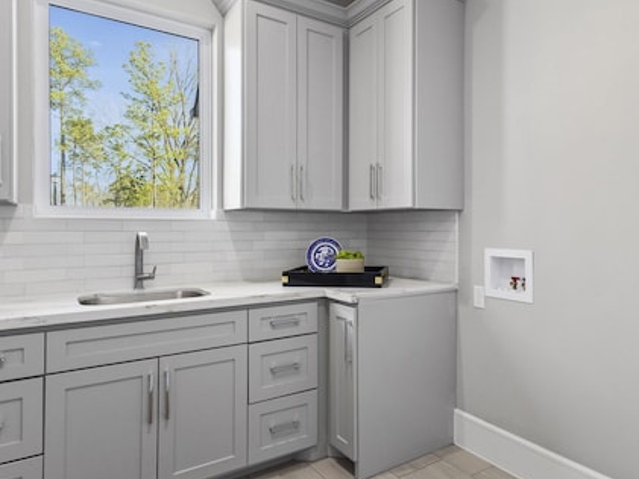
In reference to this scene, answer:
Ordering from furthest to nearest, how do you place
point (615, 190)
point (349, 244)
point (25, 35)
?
point (349, 244) → point (25, 35) → point (615, 190)

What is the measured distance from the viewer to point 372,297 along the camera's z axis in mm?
2331

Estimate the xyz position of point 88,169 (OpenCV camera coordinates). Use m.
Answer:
(-1.22, -0.38, 2.63)

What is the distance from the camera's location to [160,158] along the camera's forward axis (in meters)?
2.81

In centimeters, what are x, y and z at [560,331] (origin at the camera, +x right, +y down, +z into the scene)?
(112, 42, 206)

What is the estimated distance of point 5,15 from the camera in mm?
2079

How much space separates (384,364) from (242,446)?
786 millimetres

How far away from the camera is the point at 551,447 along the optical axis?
210cm

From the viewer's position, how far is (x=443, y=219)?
274 cm

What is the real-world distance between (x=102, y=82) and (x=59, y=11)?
0.38 m

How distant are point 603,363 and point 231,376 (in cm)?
166

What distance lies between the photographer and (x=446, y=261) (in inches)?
107

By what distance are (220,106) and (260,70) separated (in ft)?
1.18

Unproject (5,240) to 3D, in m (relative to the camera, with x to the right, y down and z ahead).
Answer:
(-1.47, 0.00, 2.36)

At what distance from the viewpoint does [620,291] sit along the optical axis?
182 cm

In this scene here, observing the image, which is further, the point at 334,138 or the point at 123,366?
the point at 334,138

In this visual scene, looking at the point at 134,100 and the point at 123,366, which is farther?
the point at 134,100

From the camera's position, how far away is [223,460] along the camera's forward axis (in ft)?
7.30

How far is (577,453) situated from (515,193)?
4.06 feet

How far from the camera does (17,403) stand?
183 centimetres

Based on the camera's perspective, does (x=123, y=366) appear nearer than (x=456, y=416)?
Yes

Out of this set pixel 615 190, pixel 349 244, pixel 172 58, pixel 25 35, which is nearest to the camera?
pixel 615 190

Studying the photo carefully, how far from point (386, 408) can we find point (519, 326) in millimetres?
798
